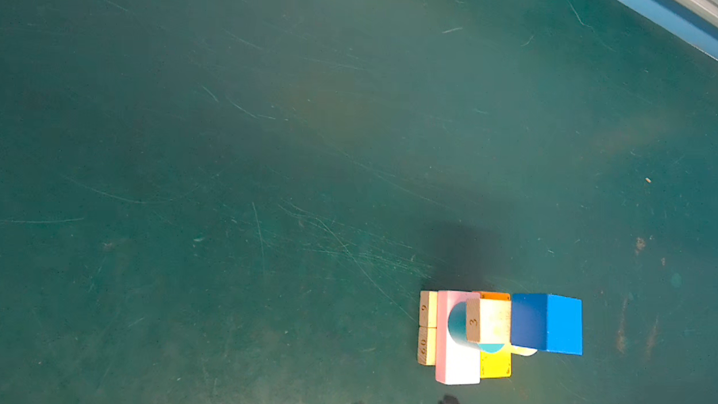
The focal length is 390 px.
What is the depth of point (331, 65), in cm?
30.2
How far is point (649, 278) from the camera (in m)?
0.426
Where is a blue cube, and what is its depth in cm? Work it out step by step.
Pixel: (545, 314)
Edges: (511, 322), (581, 325)
Size in pixels = √((581 - 511)² + (325 - 322)²) = 70 px
True size ≈ 4.0 cm
Distance from the camera = focal length × true size / size in pixels = 390 × 4.0 / 70 = 22.3 cm
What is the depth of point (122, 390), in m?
0.212
